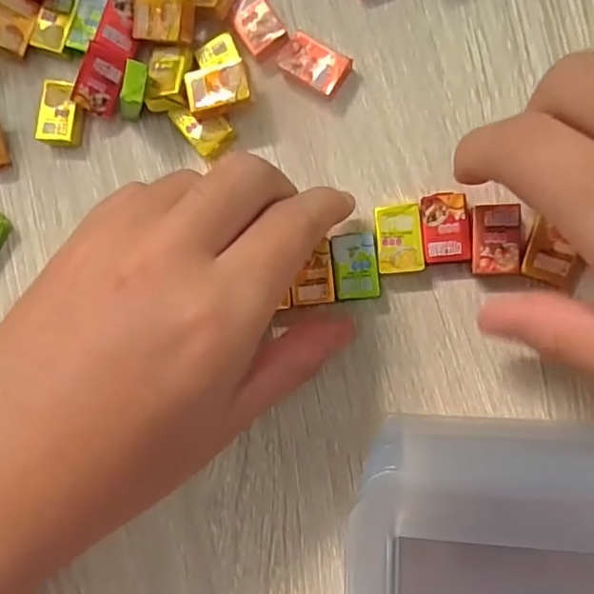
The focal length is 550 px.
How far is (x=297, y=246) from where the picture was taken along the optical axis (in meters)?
0.166

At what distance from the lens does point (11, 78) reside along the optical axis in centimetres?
24.9

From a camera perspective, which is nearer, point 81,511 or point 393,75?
point 81,511

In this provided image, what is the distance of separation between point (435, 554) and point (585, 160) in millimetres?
236

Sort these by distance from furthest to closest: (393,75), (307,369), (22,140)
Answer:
(22,140)
(393,75)
(307,369)

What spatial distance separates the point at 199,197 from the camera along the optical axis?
16.5 centimetres

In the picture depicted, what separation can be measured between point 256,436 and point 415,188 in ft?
0.385

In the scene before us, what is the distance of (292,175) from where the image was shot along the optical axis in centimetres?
22.5

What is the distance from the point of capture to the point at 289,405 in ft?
0.728

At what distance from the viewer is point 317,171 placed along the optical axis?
0.223 meters

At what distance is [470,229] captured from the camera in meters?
0.203

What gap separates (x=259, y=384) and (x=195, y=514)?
8.1 cm

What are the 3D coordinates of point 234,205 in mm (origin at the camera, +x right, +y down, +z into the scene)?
(-19, -27, 165)

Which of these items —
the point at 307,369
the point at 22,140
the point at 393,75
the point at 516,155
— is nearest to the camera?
the point at 516,155

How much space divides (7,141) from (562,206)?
23.0 cm

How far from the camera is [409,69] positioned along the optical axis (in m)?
0.218

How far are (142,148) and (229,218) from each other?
96 mm

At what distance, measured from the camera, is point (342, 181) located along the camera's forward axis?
22.1 centimetres

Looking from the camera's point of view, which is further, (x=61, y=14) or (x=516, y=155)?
(x=61, y=14)

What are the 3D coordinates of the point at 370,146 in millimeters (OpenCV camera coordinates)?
(29, -60, 219)

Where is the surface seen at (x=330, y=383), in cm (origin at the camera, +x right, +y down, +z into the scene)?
(1.3, 3.4, 21.8)
